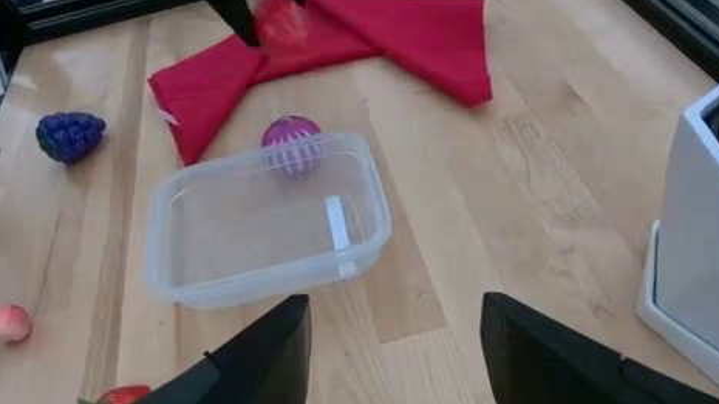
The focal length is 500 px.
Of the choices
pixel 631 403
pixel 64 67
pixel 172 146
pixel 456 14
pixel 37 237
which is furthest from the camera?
pixel 64 67

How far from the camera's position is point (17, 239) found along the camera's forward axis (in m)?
0.44

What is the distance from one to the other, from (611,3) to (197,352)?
549mm

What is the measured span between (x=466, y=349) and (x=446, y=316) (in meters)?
0.03

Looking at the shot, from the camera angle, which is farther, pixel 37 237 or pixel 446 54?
pixel 446 54

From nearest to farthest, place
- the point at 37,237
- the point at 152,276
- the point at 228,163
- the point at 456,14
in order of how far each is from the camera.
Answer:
the point at 152,276 → the point at 228,163 → the point at 37,237 → the point at 456,14

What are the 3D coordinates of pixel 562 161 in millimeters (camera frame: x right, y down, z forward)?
(168, -33, 418)

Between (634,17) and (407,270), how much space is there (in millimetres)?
388

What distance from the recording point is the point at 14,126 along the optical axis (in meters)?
0.56

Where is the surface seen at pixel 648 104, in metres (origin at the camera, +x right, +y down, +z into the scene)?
(0.255, -0.086, 0.446)

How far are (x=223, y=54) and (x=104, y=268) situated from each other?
28.3 cm

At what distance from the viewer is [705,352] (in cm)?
28.0

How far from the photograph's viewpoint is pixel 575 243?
364 millimetres

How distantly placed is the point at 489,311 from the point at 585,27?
0.53m

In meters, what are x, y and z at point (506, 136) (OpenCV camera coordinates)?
(0.130, -0.057, 0.445)

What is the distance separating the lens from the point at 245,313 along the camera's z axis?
14.21 inches

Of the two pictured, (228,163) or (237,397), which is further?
(228,163)

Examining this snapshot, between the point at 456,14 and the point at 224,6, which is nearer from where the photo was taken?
the point at 224,6

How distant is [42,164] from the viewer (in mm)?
508

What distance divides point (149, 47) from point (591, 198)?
54.9 cm

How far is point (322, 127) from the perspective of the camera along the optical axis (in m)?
0.49

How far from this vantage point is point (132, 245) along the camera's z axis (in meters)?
0.42

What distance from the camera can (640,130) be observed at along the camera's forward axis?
42.7cm
